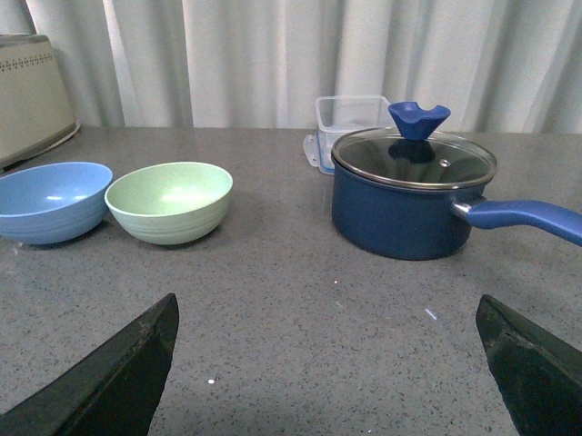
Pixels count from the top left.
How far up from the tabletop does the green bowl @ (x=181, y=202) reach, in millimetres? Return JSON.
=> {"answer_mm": 57}
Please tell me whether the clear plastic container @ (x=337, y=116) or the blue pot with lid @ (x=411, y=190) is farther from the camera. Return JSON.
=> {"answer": "clear plastic container"}
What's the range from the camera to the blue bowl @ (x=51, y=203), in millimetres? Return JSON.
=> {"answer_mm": 436}
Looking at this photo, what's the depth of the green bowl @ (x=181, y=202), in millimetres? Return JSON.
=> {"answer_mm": 451}
